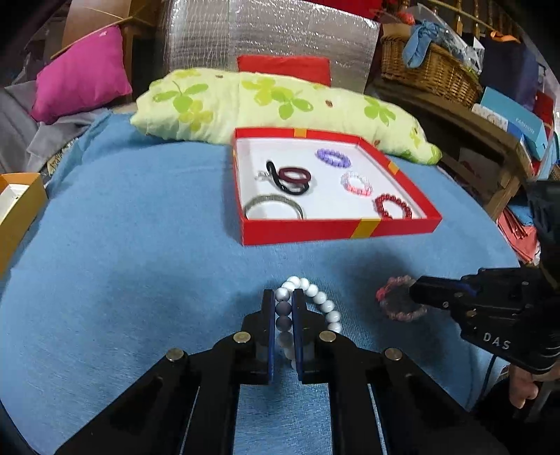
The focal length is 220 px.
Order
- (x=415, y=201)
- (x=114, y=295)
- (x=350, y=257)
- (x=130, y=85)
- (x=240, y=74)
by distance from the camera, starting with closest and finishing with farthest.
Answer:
(x=114, y=295), (x=350, y=257), (x=415, y=201), (x=240, y=74), (x=130, y=85)

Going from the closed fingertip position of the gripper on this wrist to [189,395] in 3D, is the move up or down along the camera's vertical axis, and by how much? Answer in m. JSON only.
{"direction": "down", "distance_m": 0.018}

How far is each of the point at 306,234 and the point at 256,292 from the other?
0.07 m

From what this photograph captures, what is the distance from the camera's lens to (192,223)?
210 millimetres

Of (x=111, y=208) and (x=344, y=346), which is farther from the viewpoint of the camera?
(x=111, y=208)

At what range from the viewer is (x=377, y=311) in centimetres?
16.3

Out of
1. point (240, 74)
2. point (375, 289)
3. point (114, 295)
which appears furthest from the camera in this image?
point (240, 74)

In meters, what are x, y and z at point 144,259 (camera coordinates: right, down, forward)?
(-0.125, 0.018, 0.169)

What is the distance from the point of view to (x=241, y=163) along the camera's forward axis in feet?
1.01

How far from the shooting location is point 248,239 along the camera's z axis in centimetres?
19.2

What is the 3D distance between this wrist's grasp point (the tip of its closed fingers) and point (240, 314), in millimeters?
39

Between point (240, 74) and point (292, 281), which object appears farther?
point (240, 74)

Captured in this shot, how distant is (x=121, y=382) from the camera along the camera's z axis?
9.4 cm

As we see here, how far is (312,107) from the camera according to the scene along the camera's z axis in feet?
1.25

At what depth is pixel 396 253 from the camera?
214 millimetres

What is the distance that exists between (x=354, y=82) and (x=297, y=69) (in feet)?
1.00

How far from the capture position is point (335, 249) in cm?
20.7

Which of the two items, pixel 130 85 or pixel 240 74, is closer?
pixel 240 74

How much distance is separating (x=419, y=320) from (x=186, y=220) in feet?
0.83

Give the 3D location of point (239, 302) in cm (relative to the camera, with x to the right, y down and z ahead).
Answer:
(-3.0, 4.7, 15.6)

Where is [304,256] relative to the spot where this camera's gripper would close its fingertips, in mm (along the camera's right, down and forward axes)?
(23, -20, 66)

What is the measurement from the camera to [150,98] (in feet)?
0.99

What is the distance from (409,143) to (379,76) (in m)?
0.65

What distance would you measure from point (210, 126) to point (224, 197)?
199 mm

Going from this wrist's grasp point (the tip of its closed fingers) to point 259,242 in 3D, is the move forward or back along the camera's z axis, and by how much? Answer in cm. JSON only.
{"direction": "forward", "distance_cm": 6.7}

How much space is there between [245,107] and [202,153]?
0.13 metres

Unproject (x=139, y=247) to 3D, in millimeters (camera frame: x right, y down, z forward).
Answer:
(-136, 8, 176)
